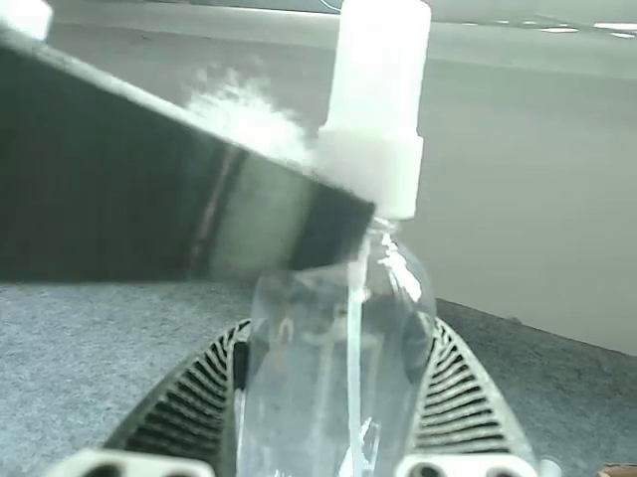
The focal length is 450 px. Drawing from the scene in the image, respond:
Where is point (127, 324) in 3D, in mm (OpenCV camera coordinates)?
(-177, 75, 395)

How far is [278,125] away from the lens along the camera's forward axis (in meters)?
0.52

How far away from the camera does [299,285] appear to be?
0.343 ft

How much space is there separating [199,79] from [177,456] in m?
0.54

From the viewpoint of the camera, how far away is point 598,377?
0.39m

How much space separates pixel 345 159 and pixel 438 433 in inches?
2.33

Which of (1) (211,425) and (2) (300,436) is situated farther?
(2) (300,436)

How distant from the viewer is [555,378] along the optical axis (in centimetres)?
38.4

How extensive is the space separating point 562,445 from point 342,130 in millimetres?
316

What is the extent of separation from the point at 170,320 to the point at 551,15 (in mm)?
407

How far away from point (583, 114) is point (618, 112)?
0.03 meters

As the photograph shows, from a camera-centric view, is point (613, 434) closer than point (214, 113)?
Yes

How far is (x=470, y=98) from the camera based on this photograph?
424 millimetres

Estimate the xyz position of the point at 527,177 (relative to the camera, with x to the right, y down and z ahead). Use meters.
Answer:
(0.186, -0.058, 0.425)

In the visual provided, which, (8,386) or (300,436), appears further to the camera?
(8,386)

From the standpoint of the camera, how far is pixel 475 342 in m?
0.42

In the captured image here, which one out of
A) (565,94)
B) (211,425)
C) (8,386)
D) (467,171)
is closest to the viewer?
(211,425)

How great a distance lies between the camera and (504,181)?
435 mm

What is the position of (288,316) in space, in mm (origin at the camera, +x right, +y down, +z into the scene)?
(-10, 18, 106)

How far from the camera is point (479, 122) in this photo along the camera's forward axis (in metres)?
0.43

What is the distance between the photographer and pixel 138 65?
58.3 centimetres

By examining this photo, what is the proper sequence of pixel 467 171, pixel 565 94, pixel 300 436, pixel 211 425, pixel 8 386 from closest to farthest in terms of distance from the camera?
pixel 211 425 < pixel 300 436 < pixel 8 386 < pixel 565 94 < pixel 467 171

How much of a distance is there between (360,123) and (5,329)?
401 mm
